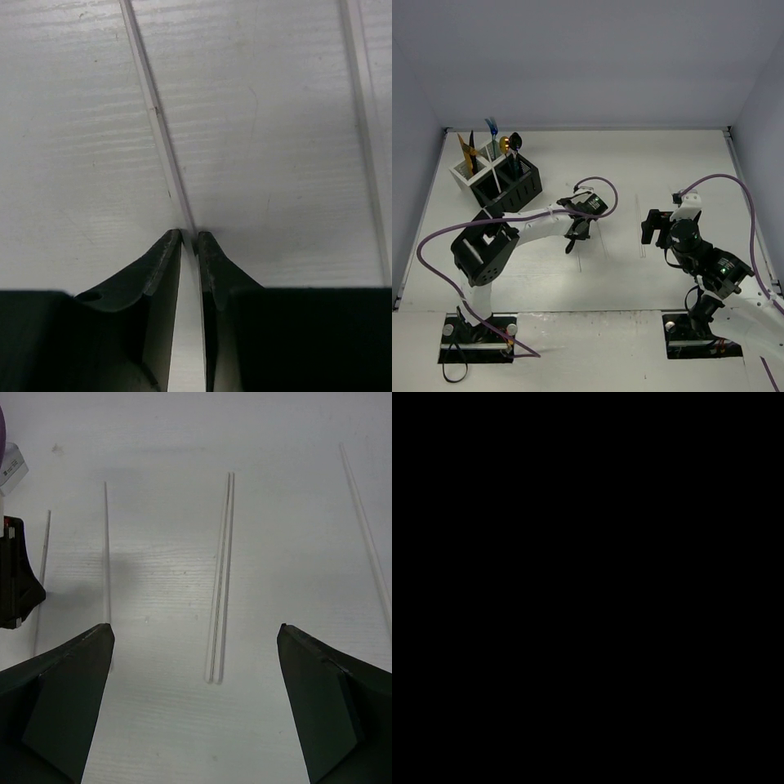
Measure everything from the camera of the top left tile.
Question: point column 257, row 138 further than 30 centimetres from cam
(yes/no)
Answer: No

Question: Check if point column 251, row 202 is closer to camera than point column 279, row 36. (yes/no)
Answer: No

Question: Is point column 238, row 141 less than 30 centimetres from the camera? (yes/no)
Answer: Yes

